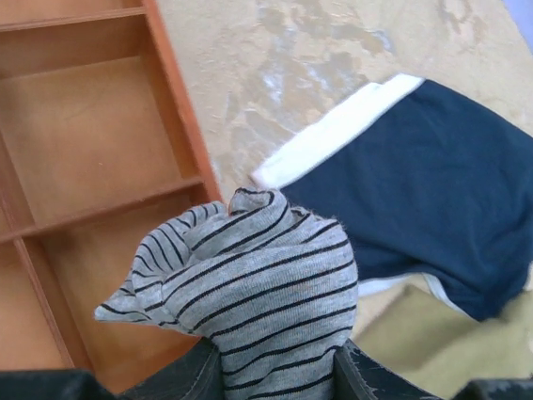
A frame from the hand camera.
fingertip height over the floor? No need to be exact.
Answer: around 11 centimetres
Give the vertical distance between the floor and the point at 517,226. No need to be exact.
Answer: around 2 centimetres
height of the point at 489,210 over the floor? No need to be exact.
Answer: around 2 centimetres
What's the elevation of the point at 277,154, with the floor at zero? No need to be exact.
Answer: around 0 centimetres
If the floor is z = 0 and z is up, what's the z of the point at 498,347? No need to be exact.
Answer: around 4 centimetres
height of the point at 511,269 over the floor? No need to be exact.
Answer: around 2 centimetres
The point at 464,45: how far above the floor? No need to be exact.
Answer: around 0 centimetres
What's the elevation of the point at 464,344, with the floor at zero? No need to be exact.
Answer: around 4 centimetres
